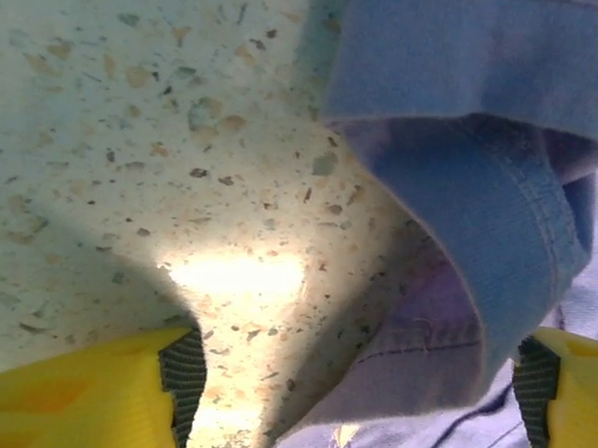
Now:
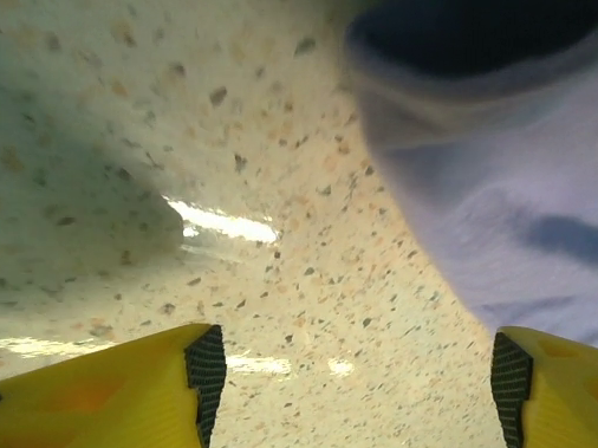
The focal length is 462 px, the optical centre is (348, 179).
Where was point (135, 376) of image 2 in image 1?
on the gripper
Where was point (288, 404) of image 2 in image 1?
out of view
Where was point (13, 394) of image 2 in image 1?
on the gripper
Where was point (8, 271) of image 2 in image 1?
out of view
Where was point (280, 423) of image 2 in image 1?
out of view
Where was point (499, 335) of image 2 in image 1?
on the gripper
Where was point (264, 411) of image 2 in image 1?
out of view
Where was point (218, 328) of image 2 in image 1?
on the gripper
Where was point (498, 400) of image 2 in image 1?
on the gripper
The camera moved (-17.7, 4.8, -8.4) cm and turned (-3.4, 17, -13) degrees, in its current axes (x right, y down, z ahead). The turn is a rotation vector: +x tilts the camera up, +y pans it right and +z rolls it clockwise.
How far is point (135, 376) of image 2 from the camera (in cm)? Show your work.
Match in image 1: it moves with the camera, so can't triangulate
Depth ≈ 6.8 cm
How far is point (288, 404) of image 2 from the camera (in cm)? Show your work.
Match in image 1: out of view, so can't triangulate
Depth ≈ 15.5 cm
